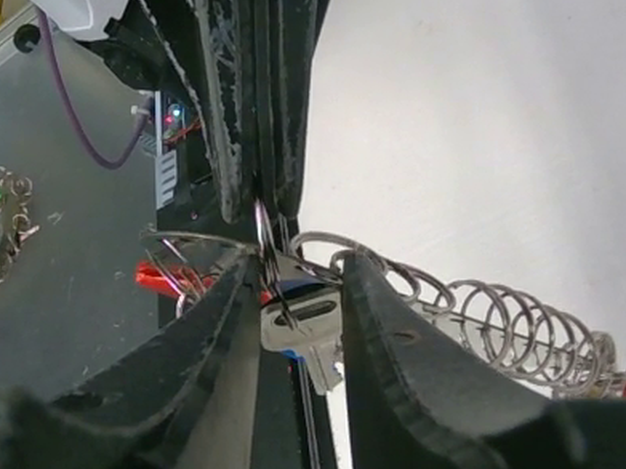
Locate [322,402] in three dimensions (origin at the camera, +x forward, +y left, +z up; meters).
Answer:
(0.486, -0.006, -0.115)

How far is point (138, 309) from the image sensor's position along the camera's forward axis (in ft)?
2.031

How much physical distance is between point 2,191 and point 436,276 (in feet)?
1.883

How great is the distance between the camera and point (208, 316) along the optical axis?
0.105 m

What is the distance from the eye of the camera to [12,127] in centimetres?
85.4

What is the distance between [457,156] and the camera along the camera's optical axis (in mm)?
478

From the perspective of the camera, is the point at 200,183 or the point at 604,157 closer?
the point at 604,157

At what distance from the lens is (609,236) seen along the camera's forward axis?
0.404 m

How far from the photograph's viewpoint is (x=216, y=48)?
12.2 centimetres

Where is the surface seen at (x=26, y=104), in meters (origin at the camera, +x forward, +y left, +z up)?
(0.853, 0.360, 0.163)

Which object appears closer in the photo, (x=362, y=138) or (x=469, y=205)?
(x=469, y=205)

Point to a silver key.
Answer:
(306,327)

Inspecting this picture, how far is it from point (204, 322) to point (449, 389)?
0.129 ft

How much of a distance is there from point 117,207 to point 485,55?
386mm

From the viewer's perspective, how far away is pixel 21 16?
941 mm

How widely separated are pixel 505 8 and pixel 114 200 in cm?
41.1

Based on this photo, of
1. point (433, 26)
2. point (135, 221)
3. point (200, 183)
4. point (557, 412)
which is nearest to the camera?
point (557, 412)

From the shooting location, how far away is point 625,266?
395 millimetres
